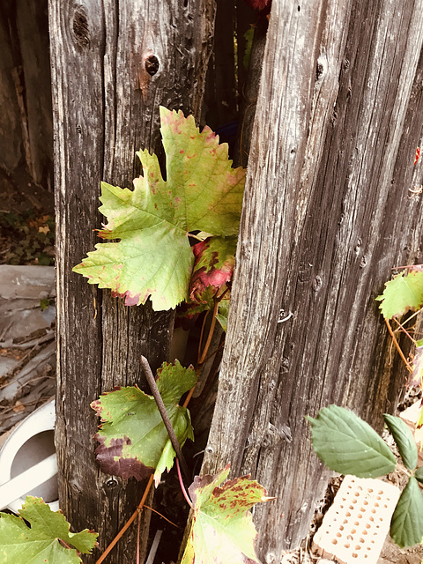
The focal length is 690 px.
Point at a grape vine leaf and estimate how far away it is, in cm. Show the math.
Position in the image: (165, 215)
Opposite edges: (117, 294), (214, 134)
Apparent size = √((214 - 117)² + (294 - 134)²) = 187 px
Physical size ≈ 14.0 cm
Distance = focal length × physical size / apparent size = 690 × 14.0 / 187 = 51.7 cm
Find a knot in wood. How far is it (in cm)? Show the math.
Position in the image: (81, 27)
Opposite edges: (78, 6), (83, 46)
Apparent size = √((83 - 78)² + (46 - 6)²) = 40 px
Physical size ≈ 2.8 cm
Distance = focal length × physical size / apparent size = 690 × 2.8 / 40 = 48.3 cm
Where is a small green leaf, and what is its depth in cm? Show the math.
Position in the image: (143, 426)
Opposite edges: (107, 473), (190, 367)
Apparent size = √((190 - 107)² + (473 - 367)²) = 135 px
Physical size ≈ 11.5 cm
Distance = focal length × physical size / apparent size = 690 × 11.5 / 135 = 58.8 cm
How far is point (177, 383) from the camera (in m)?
0.611
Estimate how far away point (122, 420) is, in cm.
59.0
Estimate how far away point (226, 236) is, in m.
0.545
